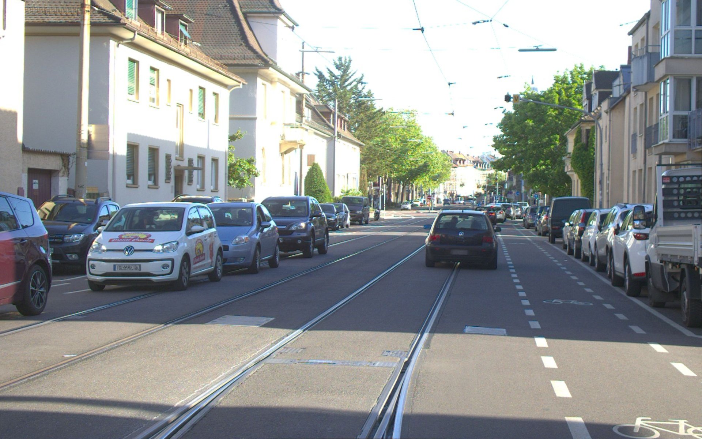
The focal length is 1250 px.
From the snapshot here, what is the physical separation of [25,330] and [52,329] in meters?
0.31

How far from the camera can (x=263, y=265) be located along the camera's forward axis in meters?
25.4

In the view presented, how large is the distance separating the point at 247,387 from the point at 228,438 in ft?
6.84

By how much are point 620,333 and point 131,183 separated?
27.4 m

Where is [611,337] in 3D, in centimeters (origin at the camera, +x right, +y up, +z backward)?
(318, -147, -1518)

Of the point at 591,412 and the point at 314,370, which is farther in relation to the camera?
the point at 314,370

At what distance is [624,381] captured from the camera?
11.4 metres

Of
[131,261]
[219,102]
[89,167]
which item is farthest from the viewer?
[219,102]

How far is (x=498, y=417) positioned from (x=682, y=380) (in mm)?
3106

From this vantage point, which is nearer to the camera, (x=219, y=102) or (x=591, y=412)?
(x=591, y=412)

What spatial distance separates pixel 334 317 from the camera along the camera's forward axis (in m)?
16.7

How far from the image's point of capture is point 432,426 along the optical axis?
8750 mm

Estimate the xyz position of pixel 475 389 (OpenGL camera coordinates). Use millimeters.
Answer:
(1049, -1438, -10382)

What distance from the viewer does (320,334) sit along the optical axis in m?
14.7

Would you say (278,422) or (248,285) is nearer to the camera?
(278,422)

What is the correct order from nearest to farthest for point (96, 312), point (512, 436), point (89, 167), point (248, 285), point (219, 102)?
point (512, 436)
point (96, 312)
point (248, 285)
point (89, 167)
point (219, 102)

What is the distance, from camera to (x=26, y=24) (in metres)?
31.8

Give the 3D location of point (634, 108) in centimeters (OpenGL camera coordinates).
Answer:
(1458, 538, -6382)

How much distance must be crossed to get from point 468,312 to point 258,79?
49.1 meters

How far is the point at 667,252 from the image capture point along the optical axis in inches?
756

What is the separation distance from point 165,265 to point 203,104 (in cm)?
3152

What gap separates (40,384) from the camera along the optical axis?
33.1 ft

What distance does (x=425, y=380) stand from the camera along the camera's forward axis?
10.9 m
